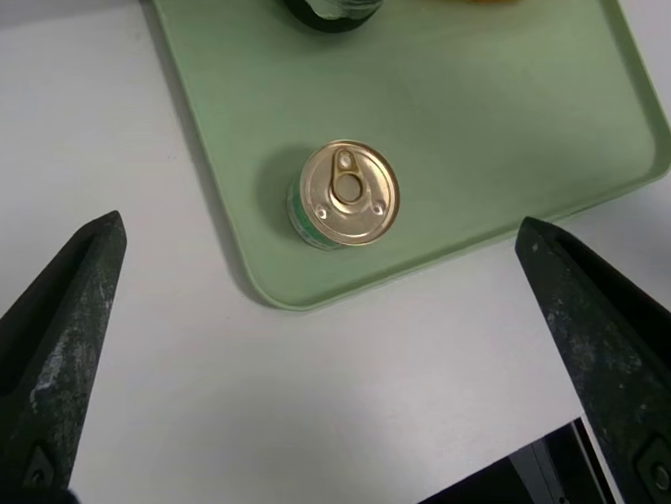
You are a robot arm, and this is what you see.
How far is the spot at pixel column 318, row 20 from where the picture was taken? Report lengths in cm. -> 34.9 cm, roughly.
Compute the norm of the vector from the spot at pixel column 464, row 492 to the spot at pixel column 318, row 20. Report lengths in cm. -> Just about 38.2 cm.
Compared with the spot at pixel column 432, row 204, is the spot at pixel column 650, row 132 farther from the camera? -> yes
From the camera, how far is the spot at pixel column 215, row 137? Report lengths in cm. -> Roughly 33.4 cm from the viewpoint.
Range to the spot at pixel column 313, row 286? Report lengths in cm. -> I'd estimate 34.1 cm.
